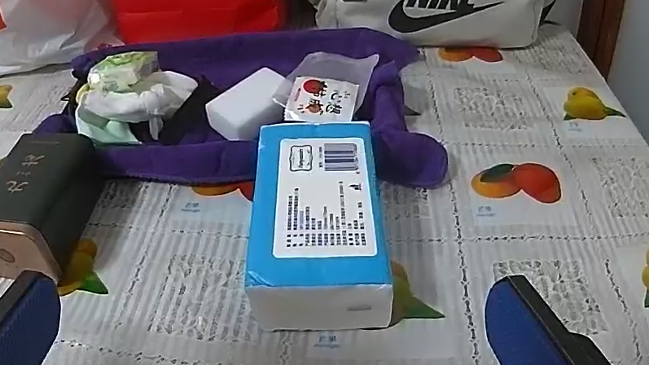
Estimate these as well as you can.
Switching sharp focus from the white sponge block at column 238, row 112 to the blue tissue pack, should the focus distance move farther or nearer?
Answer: nearer
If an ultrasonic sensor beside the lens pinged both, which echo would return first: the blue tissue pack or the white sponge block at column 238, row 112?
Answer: the blue tissue pack
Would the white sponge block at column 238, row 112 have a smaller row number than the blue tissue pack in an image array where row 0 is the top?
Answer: yes
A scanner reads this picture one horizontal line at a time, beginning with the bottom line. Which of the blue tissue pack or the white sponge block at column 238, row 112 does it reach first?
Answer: the blue tissue pack
